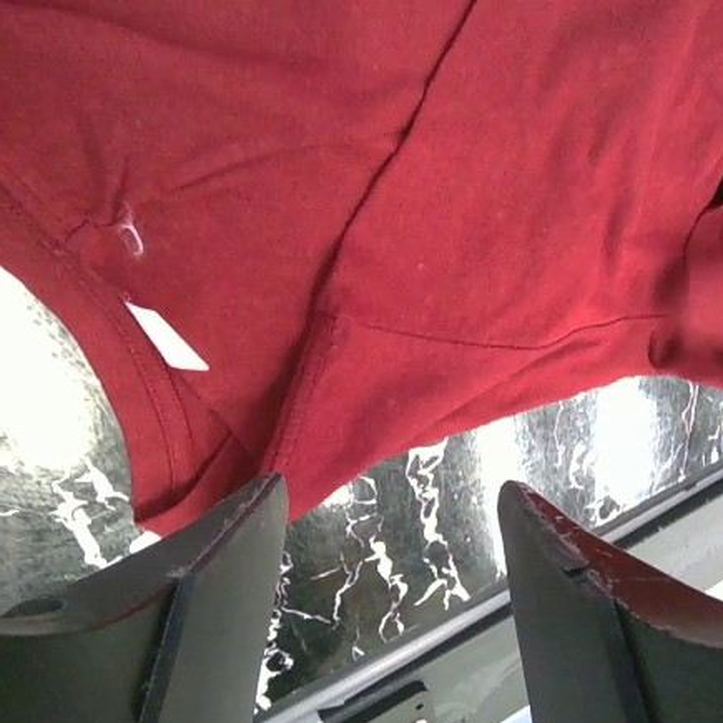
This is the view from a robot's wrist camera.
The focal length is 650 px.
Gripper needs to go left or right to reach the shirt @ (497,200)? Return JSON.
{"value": "right"}
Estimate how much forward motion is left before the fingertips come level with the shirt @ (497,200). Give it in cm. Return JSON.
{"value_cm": 16.7}
